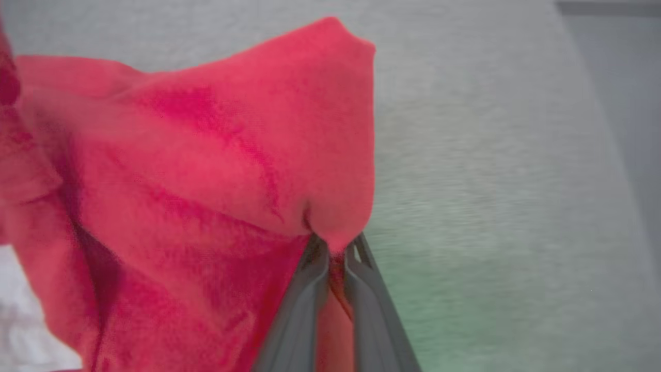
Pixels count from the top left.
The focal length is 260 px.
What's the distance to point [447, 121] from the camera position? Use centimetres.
about 15.1 cm

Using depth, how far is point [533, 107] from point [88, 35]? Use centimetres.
about 29.6 cm

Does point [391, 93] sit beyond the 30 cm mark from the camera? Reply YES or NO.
NO

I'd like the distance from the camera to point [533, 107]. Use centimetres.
about 15.6 cm

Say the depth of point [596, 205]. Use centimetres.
about 13.6 cm

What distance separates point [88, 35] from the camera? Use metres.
about 0.165 m

